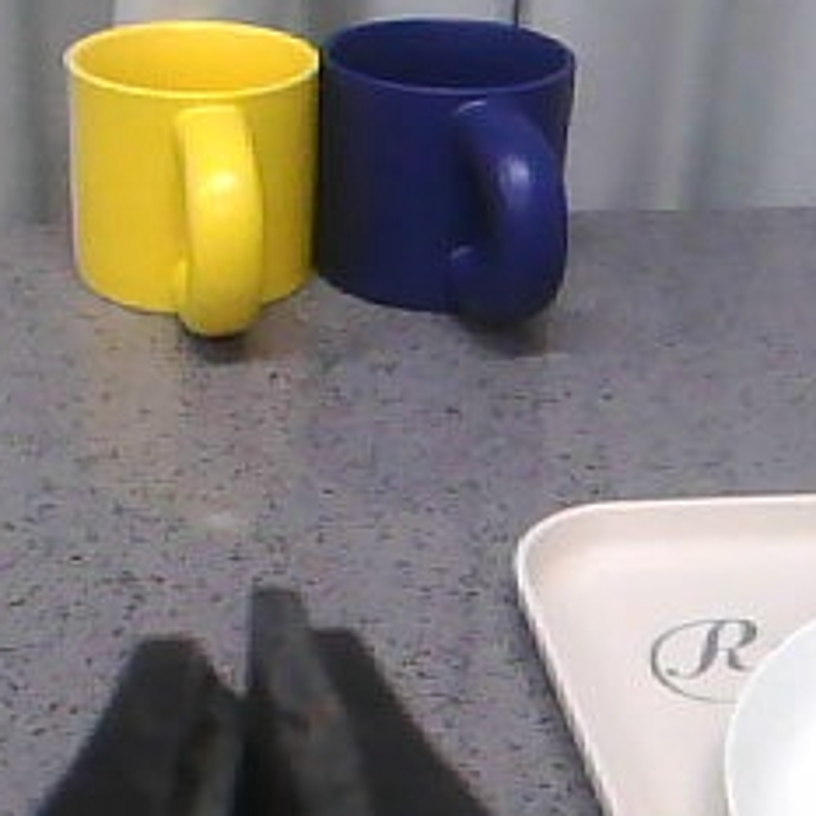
Please check if the yellow mug at (190, 110)'s width goes beyond 49 mm.
Answer: yes
